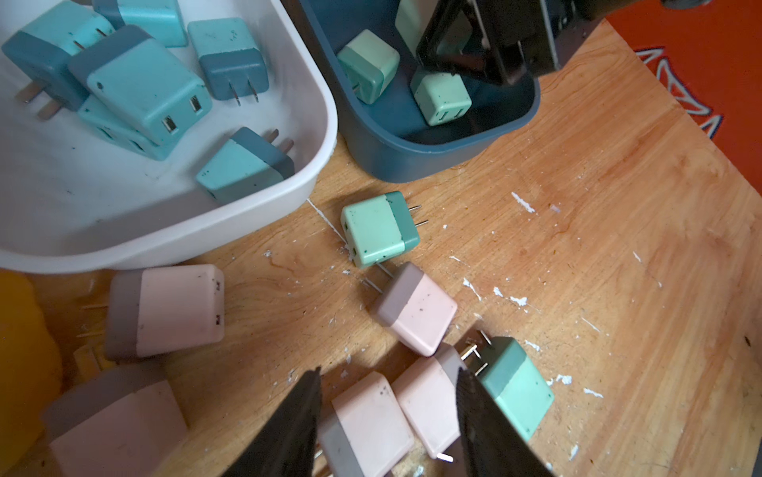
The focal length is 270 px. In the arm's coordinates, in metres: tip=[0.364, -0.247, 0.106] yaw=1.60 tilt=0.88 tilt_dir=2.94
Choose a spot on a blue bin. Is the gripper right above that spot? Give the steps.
Blue bin: at (403, 150)
Going straight down, the gripper lands at: (349, 364)
Error right in the picture ≈ 0.017 m
Error up in the picture ≈ 0.114 m
Picture right, in the arm's axes = (cos(yaw), sin(yaw)) = (cos(1.60), sin(1.60)) = (-0.029, 1.000)
Picture up, in the arm's axes = (-sin(yaw), cos(yaw)) = (-1.000, -0.029)
Move = error right × picture right + error up × picture up = 0.017 × (-0.029, 1.000) + 0.114 × (-1.000, -0.029) = (-0.114, 0.014) m
Target = tip + move = (0.364, -0.247) + (-0.114, 0.014) = (0.250, -0.233) m
Length of the move = √((-0.114)² + 0.014²) = 0.115 m
Lined up (within 0.02 m)? 0.115 ≥ 0.02, so no
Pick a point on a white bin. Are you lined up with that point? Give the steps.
White bin: at (99, 207)
Going straight down, the gripper lands at: (349, 364)
Error right in the picture ≈ -0.156 m
Error up in the picture ≈ 0.084 m
Picture right, in the arm's axes = (cos(yaw), sin(yaw)) = (cos(1.60), sin(1.60)) = (-0.029, 1.000)
Picture up, in the arm's axes = (-sin(yaw), cos(yaw)) = (-1.000, -0.029)
Move = error right × picture right + error up × picture up = -0.156 × (-0.029, 1.000) + 0.084 × (-1.000, -0.029) = (-0.079, -0.158) m
Target = tip + move = (0.364, -0.247) + (-0.079, -0.158) = (0.285, -0.405) m
Length of the move = √((-0.079)² + (-0.158)²) = 0.177 m
Lined up (within 0.02 m)? 0.177 ≥ 0.02, so no
